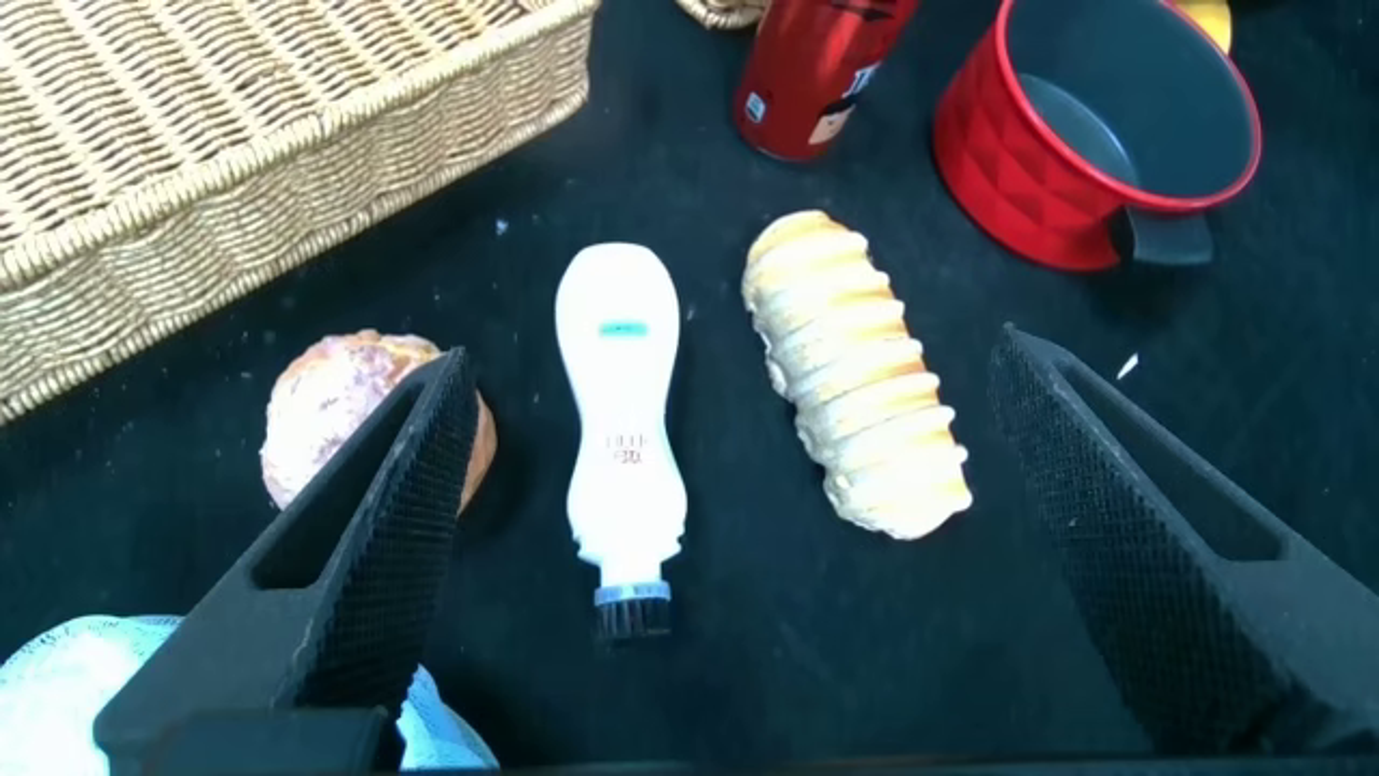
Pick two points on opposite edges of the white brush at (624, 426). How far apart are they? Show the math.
True size ≈ 14.7 cm
Edges: (613, 244), (637, 636)
Size in the image = √((637 − 613)² + (636 − 244)²) = 393 px
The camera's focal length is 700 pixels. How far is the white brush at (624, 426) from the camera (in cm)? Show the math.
Distance from the camera = focal length × true size / size in the image = 700 × 14.7 / 393 = 26.2 cm
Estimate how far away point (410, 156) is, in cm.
27.8
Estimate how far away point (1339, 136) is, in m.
0.470
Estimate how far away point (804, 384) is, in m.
0.285
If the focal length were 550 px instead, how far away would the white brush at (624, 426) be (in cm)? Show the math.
Distance from the camera = focal length × true size / size in the image = 550 × 14.7 / 393 = 20.6 cm
